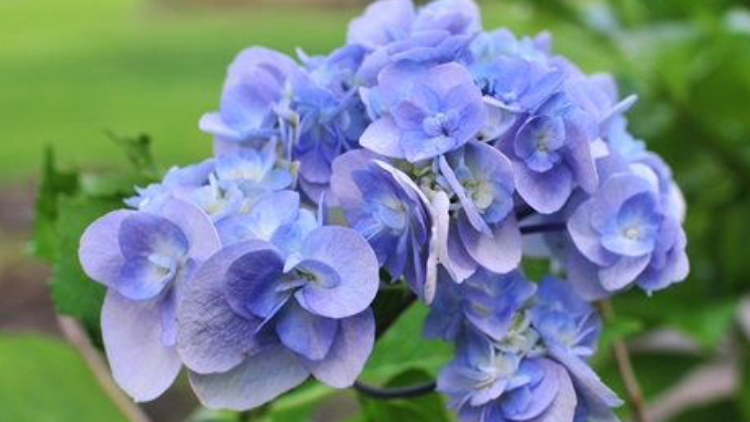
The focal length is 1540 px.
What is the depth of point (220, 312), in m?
0.287
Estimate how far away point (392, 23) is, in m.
0.334
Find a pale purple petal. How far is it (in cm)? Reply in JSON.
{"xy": [249, 380], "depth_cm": 29.6}
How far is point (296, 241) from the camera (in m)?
0.289
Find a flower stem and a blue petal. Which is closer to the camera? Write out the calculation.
Flower stem: pixel (116, 395), depth ≈ 44.9 cm
Blue petal: pixel (137, 347), depth ≈ 30.0 cm
Depths: 30.0 < 44.9
Answer: blue petal
